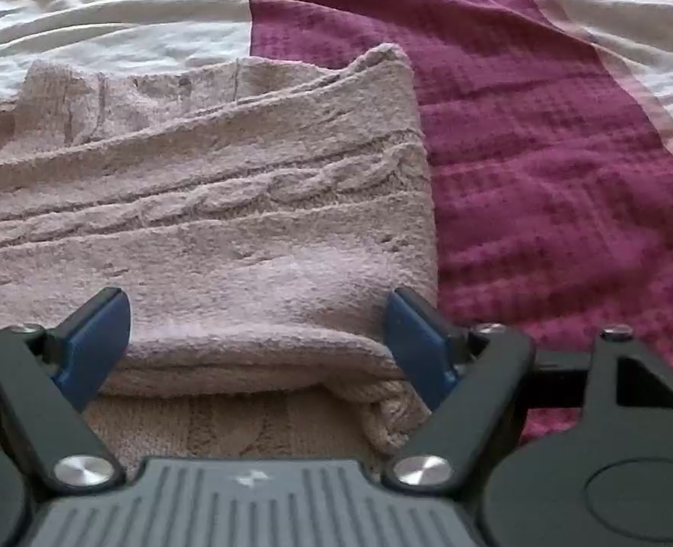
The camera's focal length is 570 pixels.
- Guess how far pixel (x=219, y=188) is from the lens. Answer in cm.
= 20.9
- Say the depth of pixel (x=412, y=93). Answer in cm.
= 22.6
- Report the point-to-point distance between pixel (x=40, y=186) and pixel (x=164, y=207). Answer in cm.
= 7.1
